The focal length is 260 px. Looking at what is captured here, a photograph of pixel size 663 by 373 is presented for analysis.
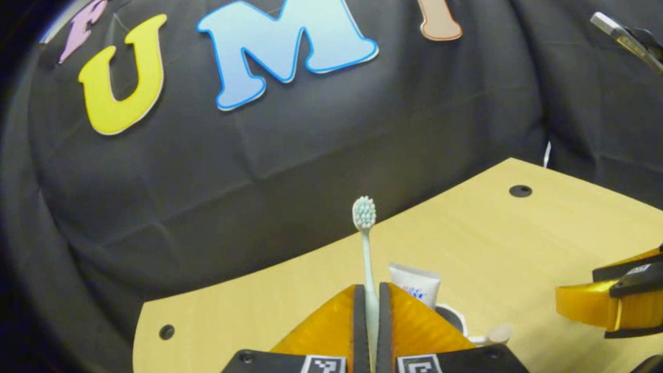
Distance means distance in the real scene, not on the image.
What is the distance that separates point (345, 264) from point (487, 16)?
736mm

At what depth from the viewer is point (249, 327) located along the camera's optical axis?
345 millimetres

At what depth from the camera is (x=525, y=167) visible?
1.720ft

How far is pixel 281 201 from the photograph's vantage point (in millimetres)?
495

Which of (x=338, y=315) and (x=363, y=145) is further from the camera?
(x=363, y=145)

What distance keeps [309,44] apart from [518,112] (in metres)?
0.560

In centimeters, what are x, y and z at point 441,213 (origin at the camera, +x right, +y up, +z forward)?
(23.3, -6.6, 49.4)

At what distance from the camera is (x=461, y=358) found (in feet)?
0.170

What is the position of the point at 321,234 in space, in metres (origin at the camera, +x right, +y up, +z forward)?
(-0.023, -0.119, 0.535)

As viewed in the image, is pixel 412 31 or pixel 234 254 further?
pixel 234 254

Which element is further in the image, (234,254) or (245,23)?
(234,254)

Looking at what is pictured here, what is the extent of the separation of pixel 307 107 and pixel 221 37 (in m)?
0.244

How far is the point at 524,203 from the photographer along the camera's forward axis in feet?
1.354

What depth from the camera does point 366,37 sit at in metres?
0.402

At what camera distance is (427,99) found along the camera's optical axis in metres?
0.462

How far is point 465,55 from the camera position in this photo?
0.433 metres

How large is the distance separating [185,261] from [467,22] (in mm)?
910

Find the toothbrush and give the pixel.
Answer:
[365,247]
